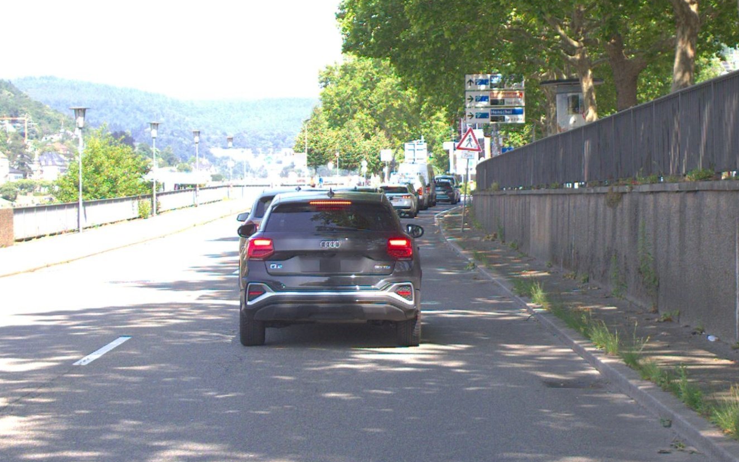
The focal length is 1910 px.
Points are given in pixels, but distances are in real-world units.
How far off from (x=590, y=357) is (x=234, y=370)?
3.47 metres

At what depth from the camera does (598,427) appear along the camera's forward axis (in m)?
12.6

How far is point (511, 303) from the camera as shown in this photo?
25618 millimetres

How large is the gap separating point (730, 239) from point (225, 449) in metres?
7.53

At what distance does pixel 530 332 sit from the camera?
816 inches

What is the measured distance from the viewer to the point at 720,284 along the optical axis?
720 inches

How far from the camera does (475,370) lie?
54.3 ft

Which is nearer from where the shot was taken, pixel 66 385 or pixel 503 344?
pixel 66 385

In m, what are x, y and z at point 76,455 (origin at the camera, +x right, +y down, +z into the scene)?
(-1.70, 1.30, 11.14)

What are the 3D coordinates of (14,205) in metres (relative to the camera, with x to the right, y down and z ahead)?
(-9.50, -0.69, 51.26)

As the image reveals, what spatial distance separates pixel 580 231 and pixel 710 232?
13.5 metres

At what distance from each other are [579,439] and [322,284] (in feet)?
20.8

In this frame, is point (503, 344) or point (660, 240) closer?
point (503, 344)

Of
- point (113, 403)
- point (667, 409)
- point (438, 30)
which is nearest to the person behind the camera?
point (667, 409)

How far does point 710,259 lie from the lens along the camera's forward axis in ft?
62.3

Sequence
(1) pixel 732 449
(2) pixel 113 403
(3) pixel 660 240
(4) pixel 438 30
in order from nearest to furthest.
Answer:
(1) pixel 732 449 → (2) pixel 113 403 → (3) pixel 660 240 → (4) pixel 438 30

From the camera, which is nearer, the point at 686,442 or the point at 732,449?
the point at 732,449

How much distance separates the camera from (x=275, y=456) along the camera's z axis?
36.6ft

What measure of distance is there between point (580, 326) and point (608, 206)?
838 centimetres

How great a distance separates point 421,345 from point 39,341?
14.0ft

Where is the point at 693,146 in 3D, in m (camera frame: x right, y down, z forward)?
(3.58, -0.93, 21.05)

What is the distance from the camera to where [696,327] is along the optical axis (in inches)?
761

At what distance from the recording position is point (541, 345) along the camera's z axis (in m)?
19.2
